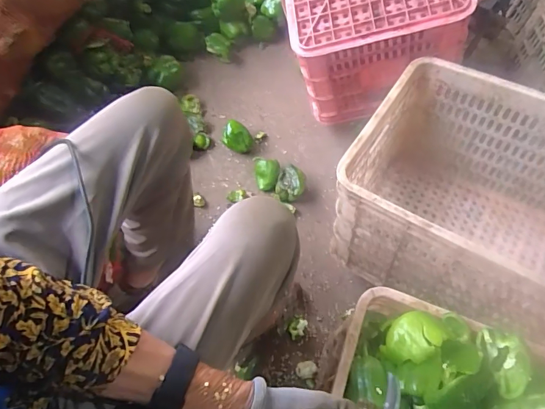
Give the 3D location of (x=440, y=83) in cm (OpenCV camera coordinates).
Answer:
(34.5, -24.7, 85.0)

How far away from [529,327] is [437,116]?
1.537ft

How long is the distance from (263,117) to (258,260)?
2.642 feet

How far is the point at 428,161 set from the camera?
1037 millimetres

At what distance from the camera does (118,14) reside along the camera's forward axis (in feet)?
3.92

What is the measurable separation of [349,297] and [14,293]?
741 millimetres

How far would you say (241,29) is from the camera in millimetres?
1282

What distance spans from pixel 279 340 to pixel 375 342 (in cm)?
32.3

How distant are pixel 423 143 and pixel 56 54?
94.6 cm

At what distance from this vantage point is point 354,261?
2.963 feet

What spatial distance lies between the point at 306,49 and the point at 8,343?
0.73 m

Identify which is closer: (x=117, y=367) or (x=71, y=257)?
(x=117, y=367)

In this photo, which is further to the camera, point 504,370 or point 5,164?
point 5,164

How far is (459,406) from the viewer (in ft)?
1.74

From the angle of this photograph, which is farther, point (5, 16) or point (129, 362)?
point (5, 16)

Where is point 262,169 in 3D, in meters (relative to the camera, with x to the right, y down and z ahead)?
(-0.024, -0.088, 1.052)

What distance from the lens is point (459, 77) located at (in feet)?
2.69

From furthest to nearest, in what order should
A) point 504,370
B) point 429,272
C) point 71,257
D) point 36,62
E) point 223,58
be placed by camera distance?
1. point 223,58
2. point 36,62
3. point 429,272
4. point 504,370
5. point 71,257

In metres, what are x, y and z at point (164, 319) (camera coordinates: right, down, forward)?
(-0.109, 0.116, 0.423)

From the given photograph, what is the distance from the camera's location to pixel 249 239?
0.45 metres

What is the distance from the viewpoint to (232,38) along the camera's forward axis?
4.249ft

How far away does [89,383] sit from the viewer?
34.7 centimetres

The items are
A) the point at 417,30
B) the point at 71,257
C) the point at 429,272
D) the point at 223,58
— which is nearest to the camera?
the point at 71,257
